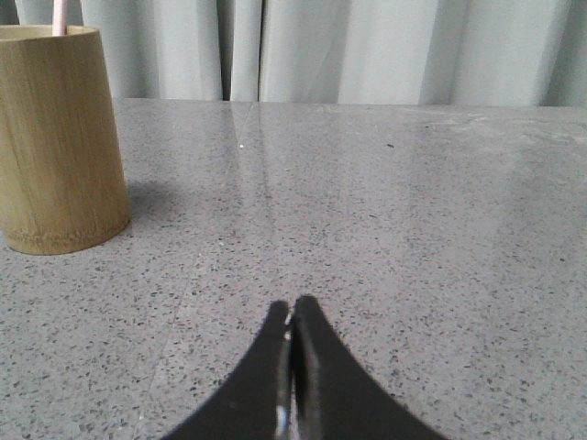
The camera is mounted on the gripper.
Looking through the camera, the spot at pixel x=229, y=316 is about 9.3 inches away.
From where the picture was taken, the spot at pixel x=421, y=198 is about 14.7 inches away.
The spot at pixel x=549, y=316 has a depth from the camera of 9.6 inches.
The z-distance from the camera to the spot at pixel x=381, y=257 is 11.5 inches.
